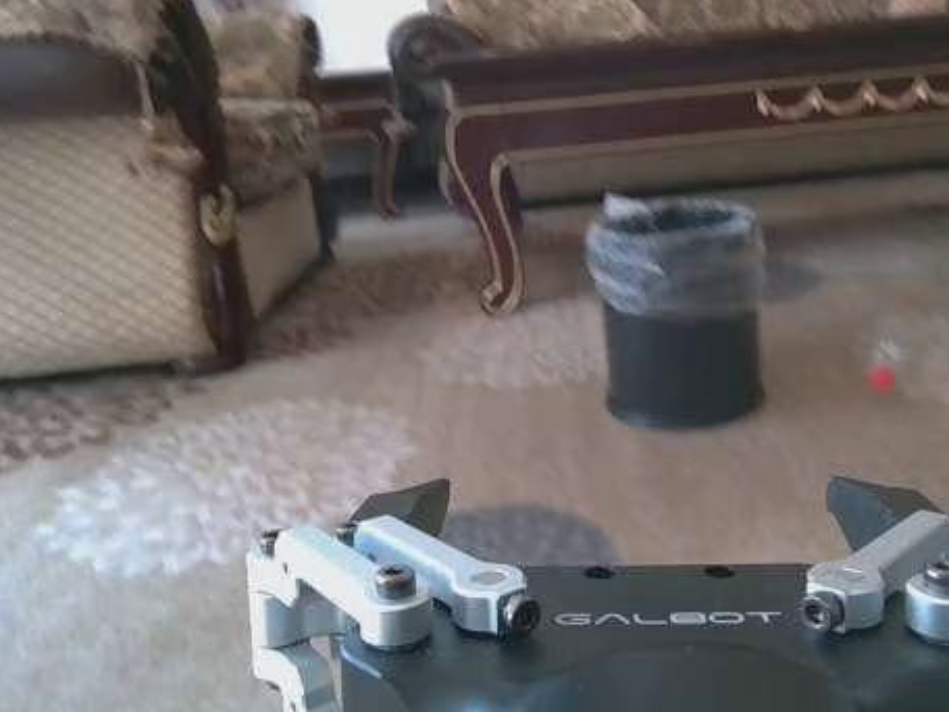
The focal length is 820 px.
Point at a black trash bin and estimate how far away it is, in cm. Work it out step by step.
Location: (675, 265)
Edge pixels: (604, 314), (756, 314)
Size in pixels = 756 − 604 = 152 px
Actual size ≈ 19.8 cm
Depth = focal length × actual size / size in pixels = 820 × 19.8 / 152 = 106.8 cm
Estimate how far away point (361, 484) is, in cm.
101.1
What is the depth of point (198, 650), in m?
0.731
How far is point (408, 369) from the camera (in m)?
1.403
